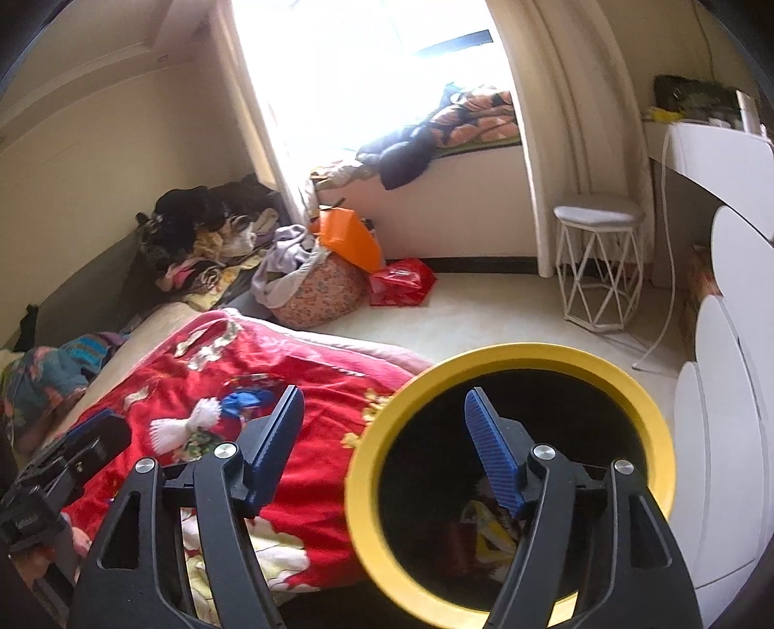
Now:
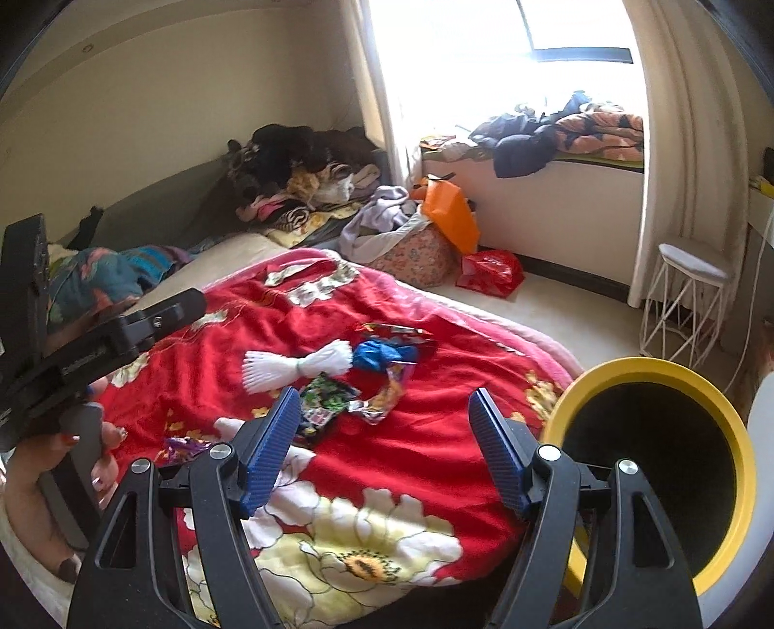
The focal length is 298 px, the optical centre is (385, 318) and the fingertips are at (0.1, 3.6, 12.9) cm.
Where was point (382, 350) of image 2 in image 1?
[240, 399]
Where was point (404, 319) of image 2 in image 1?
[262, 366]
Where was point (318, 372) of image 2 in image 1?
[196, 427]
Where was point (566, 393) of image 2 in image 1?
[384, 407]
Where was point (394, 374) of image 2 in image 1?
[245, 418]
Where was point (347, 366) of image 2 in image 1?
[216, 418]
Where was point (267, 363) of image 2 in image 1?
[167, 427]
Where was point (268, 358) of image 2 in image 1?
[167, 423]
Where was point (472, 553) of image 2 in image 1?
[320, 563]
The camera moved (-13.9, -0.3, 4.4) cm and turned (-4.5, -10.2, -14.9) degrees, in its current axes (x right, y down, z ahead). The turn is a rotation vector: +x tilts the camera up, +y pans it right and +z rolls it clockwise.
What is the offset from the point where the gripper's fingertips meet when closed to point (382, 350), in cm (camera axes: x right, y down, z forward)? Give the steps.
Same point in image 1: (240, 399)
Lens distortion: too large to triangulate
Depth by eye ≈ 33.0 cm
Right of the camera = (x − centre x) × depth ÷ focal length = (382 − 385) × 33.0 ÷ 298 = -0.3 cm
Down from the camera = (y − centre y) × depth ÷ focal length = (350 − 318) × 33.0 ÷ 298 = 3.5 cm
Offset = (right, down, depth) − fingertips = (-0.3, 3.5, 33.0) − (0.1, 3.6, 12.9) = (-0.4, -0.1, 20.1) cm
Is that point where the fingertips would close? no
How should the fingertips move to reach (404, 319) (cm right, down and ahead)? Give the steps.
Same point in image 1: (262, 366)
Lens distortion: too large to triangulate
Depth by eye ≈ 39.1 cm
Right of the camera = (x − centre x) × depth ÷ focal length = (404 − 385) × 39.1 ÷ 298 = 2.5 cm
Down from the camera = (y − centre y) × depth ÷ focal length = (319 − 318) × 39.1 ÷ 298 = 0.1 cm
Offset = (right, down, depth) − fingertips = (2.5, 0.1, 39.1) − (0.1, 3.6, 12.9) = (2.4, -3.5, 26.2) cm
Is that point where the fingertips would close? no
